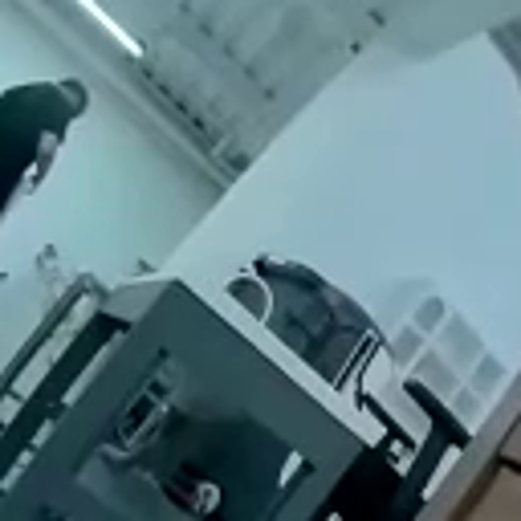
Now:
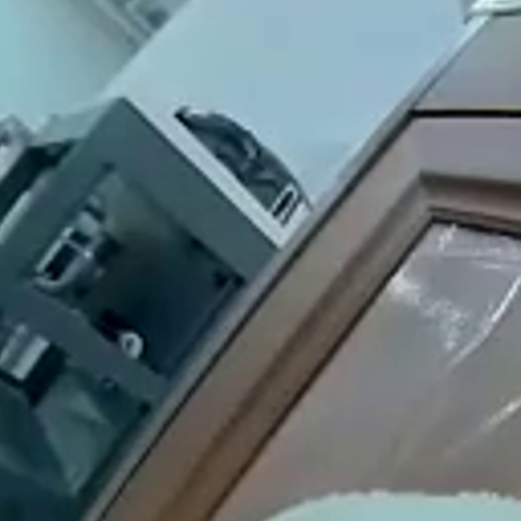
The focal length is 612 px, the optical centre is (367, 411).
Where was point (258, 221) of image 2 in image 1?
[324, 400]
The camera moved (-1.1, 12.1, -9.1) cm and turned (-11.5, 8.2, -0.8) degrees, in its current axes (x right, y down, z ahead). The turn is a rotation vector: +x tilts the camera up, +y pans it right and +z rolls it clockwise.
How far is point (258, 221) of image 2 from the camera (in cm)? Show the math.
In image 1: (324, 400)
Lens distortion: too large to triangulate
Estimated depth ≈ 103.2 cm
